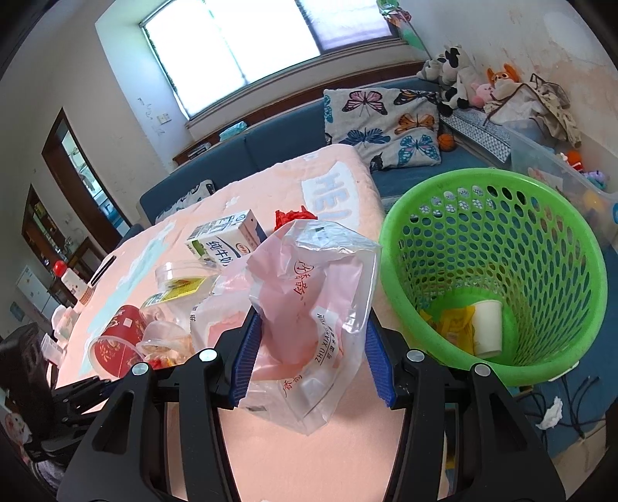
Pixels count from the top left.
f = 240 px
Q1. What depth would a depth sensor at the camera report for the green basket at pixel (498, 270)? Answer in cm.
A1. 30.9

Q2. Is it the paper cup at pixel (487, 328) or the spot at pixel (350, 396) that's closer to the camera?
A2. spot at pixel (350, 396)

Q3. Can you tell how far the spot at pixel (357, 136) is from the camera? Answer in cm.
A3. 103.5

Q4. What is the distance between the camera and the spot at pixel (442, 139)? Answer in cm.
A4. 92.9

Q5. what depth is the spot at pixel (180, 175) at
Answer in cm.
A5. 138.9

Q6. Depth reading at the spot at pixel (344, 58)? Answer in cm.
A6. 141.2

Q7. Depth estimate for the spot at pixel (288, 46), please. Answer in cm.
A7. 142.4

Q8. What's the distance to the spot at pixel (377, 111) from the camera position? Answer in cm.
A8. 97.1

